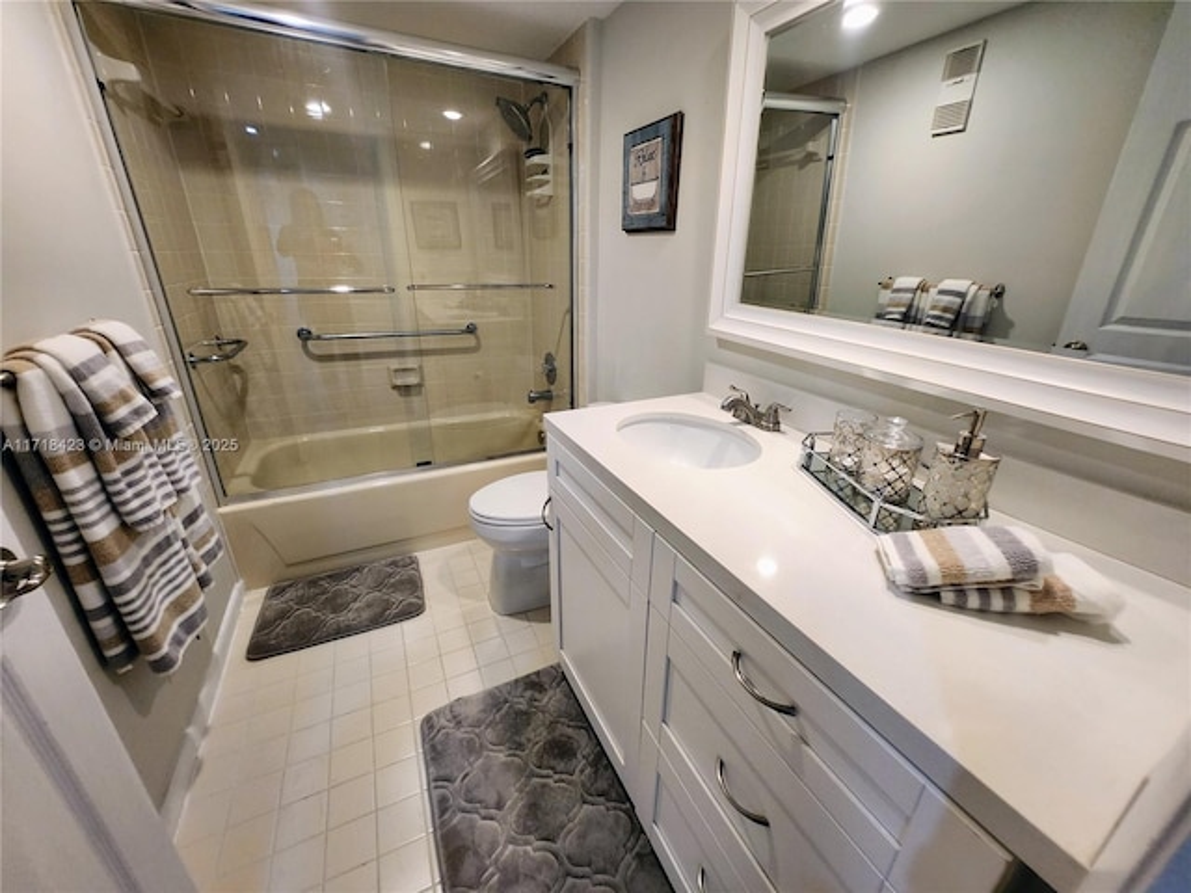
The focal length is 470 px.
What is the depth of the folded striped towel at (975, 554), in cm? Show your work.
Endpoints: (880, 563), (1050, 554)
True span ≈ 21.2 cm
Span in the image = √((1050 - 880)² + (563 - 554)²) = 170 px
Distance = focal length × true span / span in the image = 470 × 21.2 / 170 = 58.6 cm
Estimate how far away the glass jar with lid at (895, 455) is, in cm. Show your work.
Endpoints: (895, 416), (895, 504)
True span ≈ 15.6 cm
Span in the image = 504 - 416 = 88 px
Distance = focal length × true span / span in the image = 470 × 15.6 / 88 = 83.3 cm
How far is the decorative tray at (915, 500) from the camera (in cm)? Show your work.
Endpoints: (800, 463), (990, 515)
True span ≈ 33.9 cm
Span in the image = √((990 - 800)² + (515 - 463)²) = 197 px
Distance = focal length × true span / span in the image = 470 × 33.9 / 197 = 80.9 cm
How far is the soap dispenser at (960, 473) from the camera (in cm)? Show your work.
Endpoints: (977, 408), (947, 524)
True span ≈ 19.0 cm
Span in the image = √((977 - 947)² + (524 - 408)²) = 120 px
Distance = focal length × true span / span in the image = 470 × 19.0 / 120 = 74.4 cm
